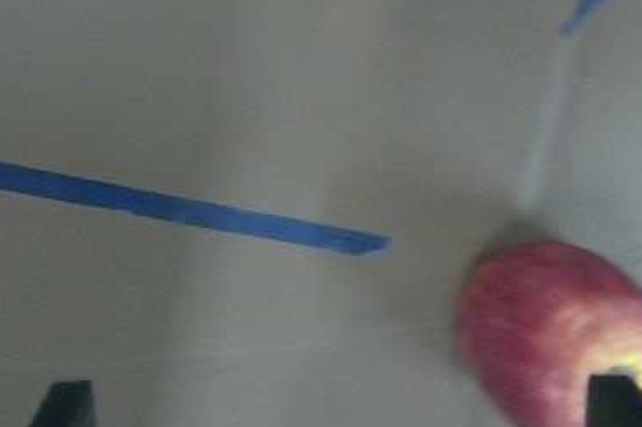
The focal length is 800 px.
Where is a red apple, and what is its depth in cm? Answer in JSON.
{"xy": [551, 318], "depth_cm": 27.8}
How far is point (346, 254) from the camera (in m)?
0.318
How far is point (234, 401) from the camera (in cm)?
32.3
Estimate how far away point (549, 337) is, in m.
0.277
